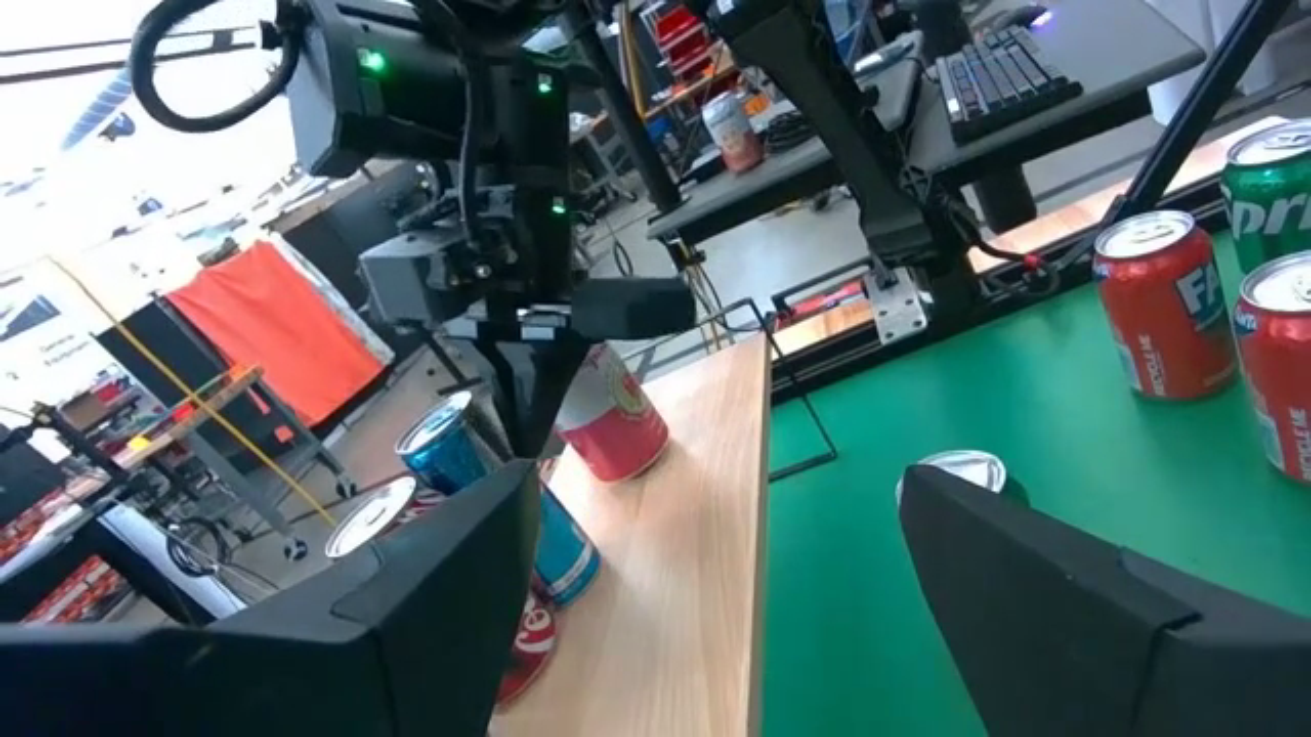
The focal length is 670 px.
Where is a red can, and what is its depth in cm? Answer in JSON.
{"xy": [1154, 263], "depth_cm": 41.4}
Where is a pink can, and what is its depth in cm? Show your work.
Position in the image: (611, 426)
Edges: (570, 445), (642, 391)
Size in the image = sqrt((642 - 570)^2 + (445 - 391)^2) = 90 px
Actual size ≈ 6.3 cm
Distance from the camera = focal length * actual size / size in the image = 670 * 6.3 / 90 = 46.9 cm
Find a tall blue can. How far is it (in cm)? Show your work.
Position in the image: (443, 451)
Edges: (410, 470), (474, 431)
Size in the image = sqrt((474 - 410)^2 + (470 - 431)^2) = 75 px
Actual size ≈ 4.0 cm
Distance from the camera = focal length * actual size / size in the image = 670 * 4.0 / 75 = 35.7 cm
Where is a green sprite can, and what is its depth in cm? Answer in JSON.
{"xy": [1266, 170], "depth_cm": 42.7}
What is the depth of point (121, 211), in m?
4.366
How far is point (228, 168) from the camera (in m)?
4.744
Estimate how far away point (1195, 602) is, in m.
0.061
